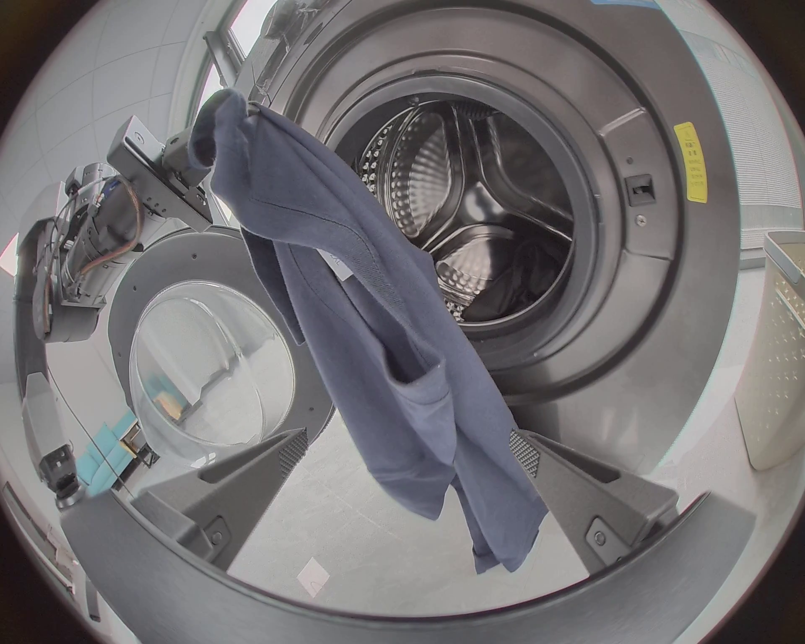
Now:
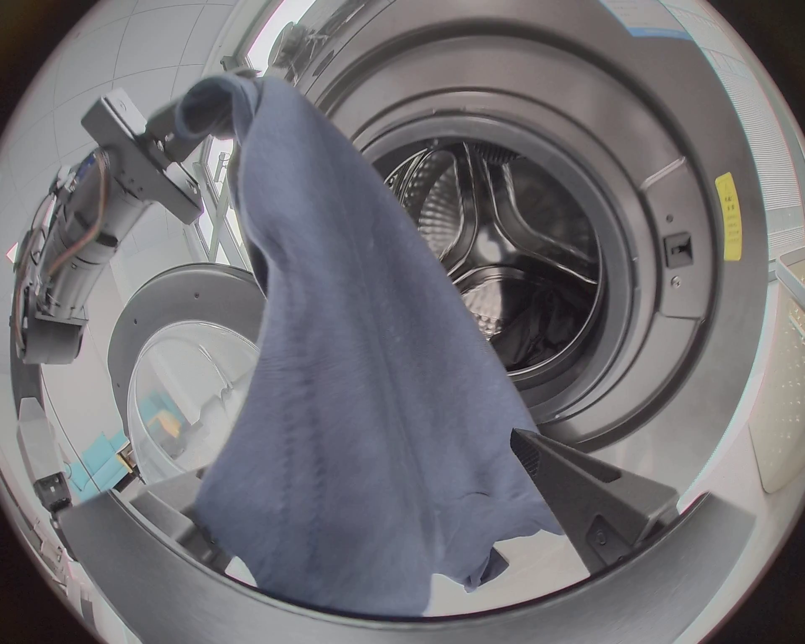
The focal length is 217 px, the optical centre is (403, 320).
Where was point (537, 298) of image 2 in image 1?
[520, 253]
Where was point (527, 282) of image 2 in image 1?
[514, 241]
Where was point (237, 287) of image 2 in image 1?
[234, 245]
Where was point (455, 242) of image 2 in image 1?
[442, 203]
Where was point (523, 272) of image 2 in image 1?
[511, 232]
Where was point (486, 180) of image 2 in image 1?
[474, 144]
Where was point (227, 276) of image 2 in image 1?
[224, 236]
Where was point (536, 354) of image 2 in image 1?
[519, 305]
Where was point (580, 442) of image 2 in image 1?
[559, 386]
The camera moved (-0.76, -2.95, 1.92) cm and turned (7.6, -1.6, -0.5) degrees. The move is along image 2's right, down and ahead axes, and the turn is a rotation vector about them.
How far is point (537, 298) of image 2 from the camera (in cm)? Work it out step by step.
In image 1: (520, 253)
Lens distortion: too large to triangulate
Estimated depth ~ 29.8 cm
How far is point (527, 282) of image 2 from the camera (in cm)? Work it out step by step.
In image 1: (514, 241)
Lens distortion: too large to triangulate
Estimated depth ~ 39.6 cm
